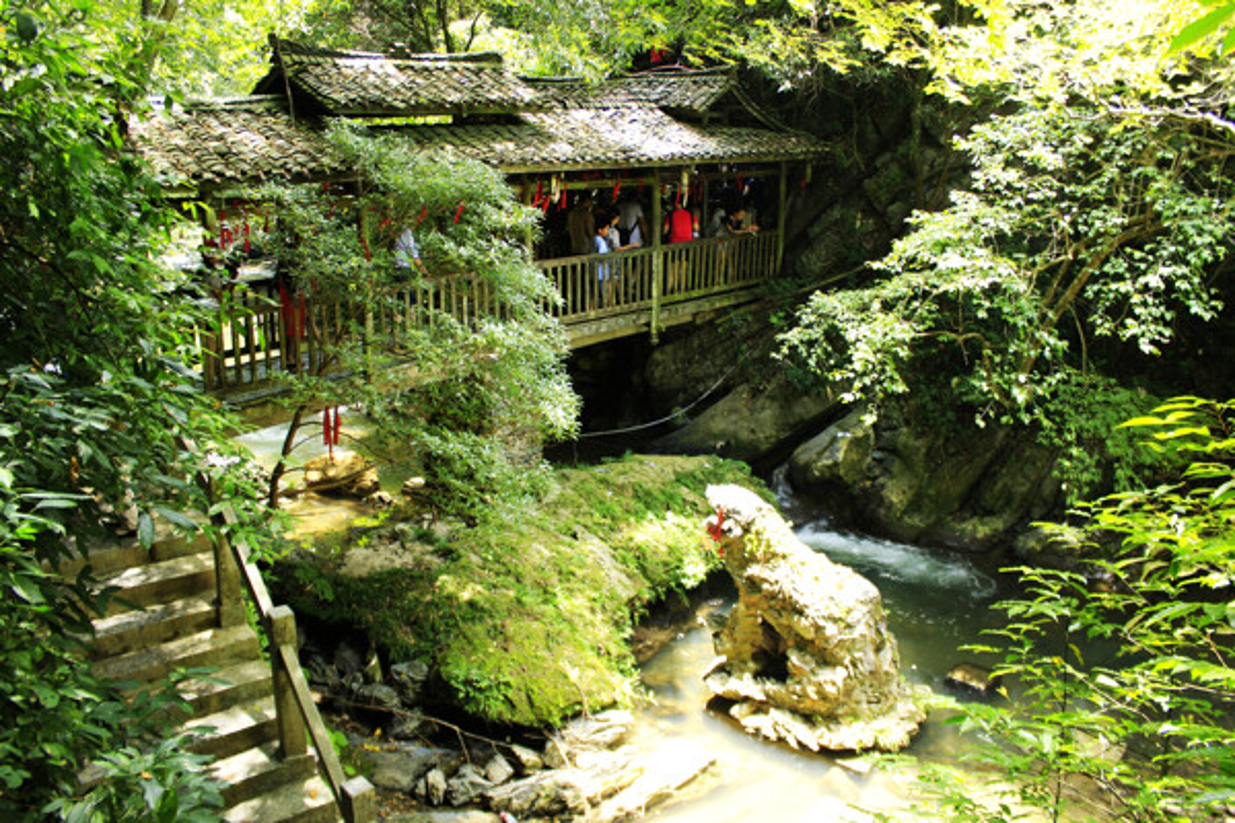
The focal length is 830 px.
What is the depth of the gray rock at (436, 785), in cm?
678.1
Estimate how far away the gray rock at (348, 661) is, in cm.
792.0
